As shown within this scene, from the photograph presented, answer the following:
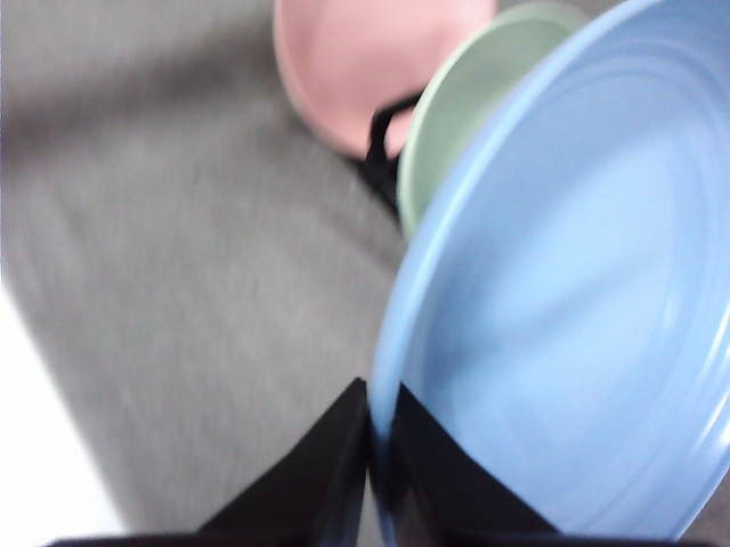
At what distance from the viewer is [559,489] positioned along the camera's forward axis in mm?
198

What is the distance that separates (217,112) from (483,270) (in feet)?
1.203

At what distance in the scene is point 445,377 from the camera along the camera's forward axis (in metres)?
0.163

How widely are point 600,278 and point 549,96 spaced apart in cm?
7.8

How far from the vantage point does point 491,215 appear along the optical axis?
149 millimetres

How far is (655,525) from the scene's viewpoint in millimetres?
198

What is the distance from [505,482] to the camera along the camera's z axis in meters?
0.181

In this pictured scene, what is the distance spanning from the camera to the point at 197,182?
41.7 centimetres

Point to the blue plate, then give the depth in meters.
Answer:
[572, 296], 0.182 meters

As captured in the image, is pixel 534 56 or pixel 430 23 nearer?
pixel 534 56

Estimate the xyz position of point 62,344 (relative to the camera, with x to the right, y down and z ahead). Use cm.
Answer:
(-20.9, 4.9, 34.6)

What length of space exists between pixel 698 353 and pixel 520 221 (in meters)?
0.119

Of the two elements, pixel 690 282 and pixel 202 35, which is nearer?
pixel 690 282

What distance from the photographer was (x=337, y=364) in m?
0.372

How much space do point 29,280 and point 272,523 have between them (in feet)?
1.221

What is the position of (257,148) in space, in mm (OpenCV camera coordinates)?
(-100, -106, 442)

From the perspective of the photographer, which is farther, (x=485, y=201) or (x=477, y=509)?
(x=485, y=201)

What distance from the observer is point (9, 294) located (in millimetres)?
355
